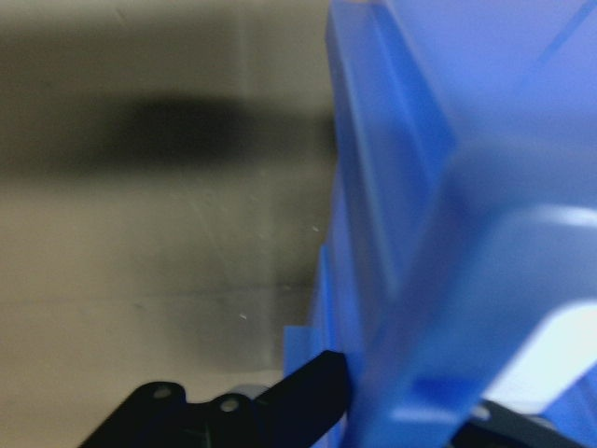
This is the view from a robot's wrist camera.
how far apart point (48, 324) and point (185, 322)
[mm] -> 93 millimeters
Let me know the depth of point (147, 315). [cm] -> 30.8 centimeters
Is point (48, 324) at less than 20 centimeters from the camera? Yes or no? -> no
